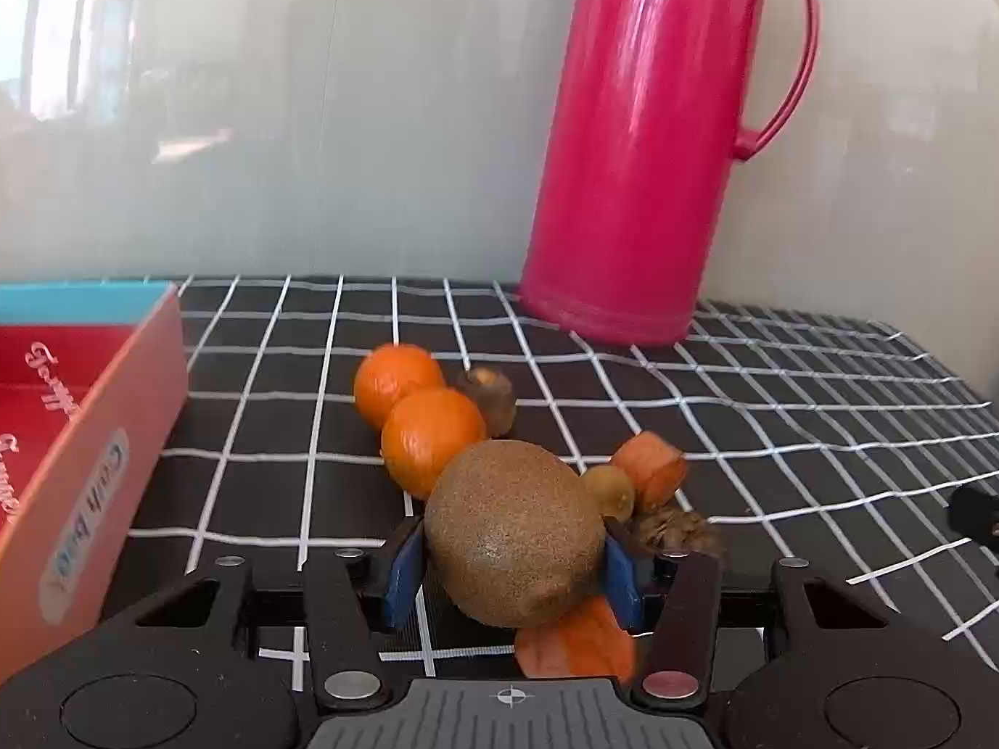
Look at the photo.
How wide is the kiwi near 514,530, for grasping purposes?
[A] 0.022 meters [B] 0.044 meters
B
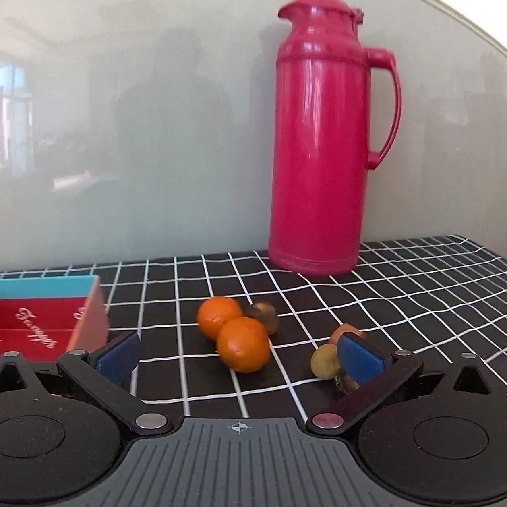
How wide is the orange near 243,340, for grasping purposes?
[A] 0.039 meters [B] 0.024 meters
A
